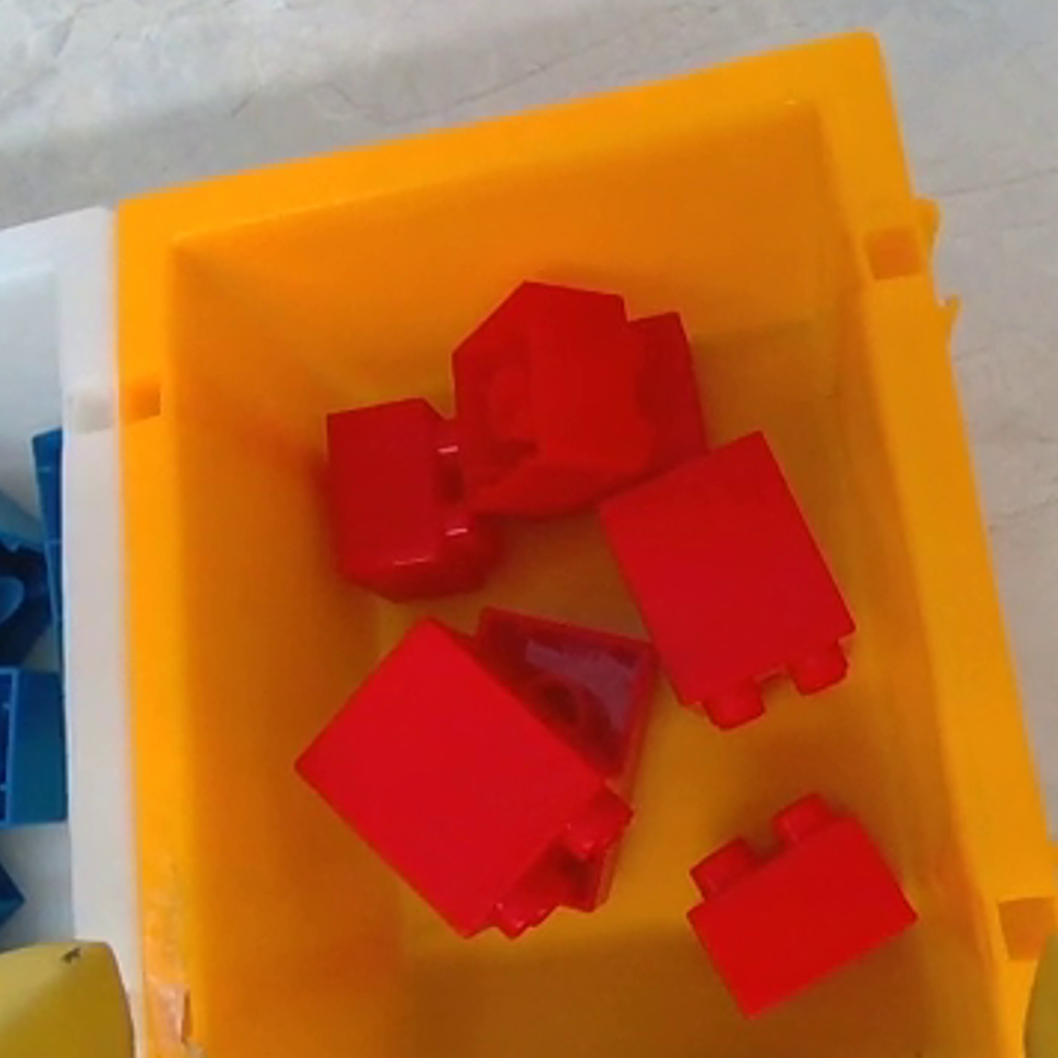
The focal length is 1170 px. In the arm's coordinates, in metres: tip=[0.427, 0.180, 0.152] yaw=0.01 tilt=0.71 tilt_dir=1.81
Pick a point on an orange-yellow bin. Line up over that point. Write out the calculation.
Orange-yellow bin: at (260, 1032)
Going straight down, the gripper lands at: (698, 913)
Error right in the picture: about -0.064 m
Error up in the picture: about -0.016 m
Picture right, in the arm's axes = (cos(yaw), sin(yaw)) = (cos(0.01), sin(0.01)) = (1.000, 0.010)
Picture up, in the arm's axes = (-sin(yaw), cos(yaw)) = (-0.010, 1.000)
Move = error right * picture right + error up * picture up = -0.064 * (1.000, 0.010) + (-0.016) * (-0.010, 1.000) = (-0.064, -0.017) m
Goal = tip + move = (0.427, 0.180) + (-0.064, -0.017) = (0.363, 0.163) m
Distance to move = sqrt((-0.064)^2 + (-0.017)^2) = 0.066 m
Lined up already (within 0.02 m)? 0.066 >= 0.02, so no
